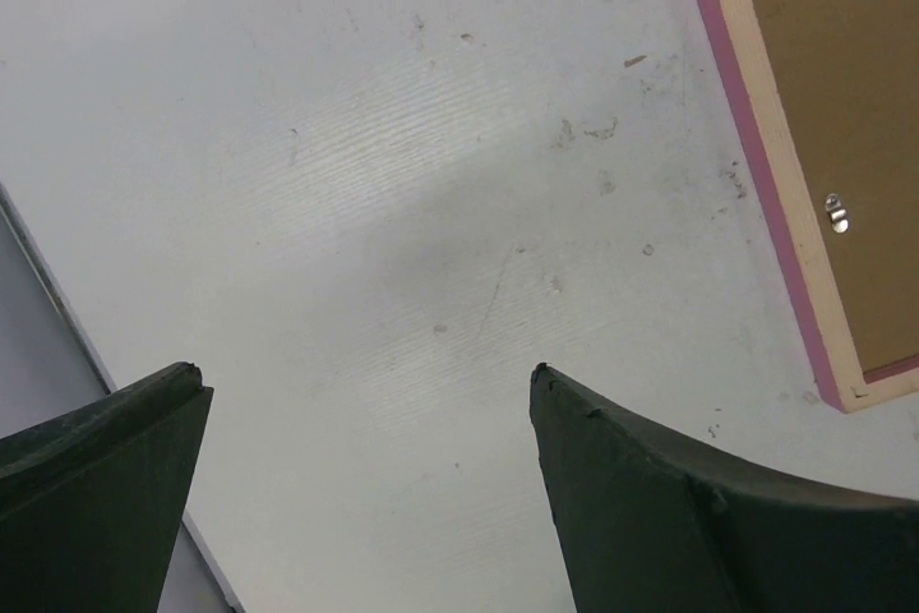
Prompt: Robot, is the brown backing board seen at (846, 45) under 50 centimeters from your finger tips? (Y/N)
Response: Y

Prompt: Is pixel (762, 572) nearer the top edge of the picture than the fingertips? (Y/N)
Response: N

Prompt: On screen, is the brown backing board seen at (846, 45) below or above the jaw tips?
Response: above

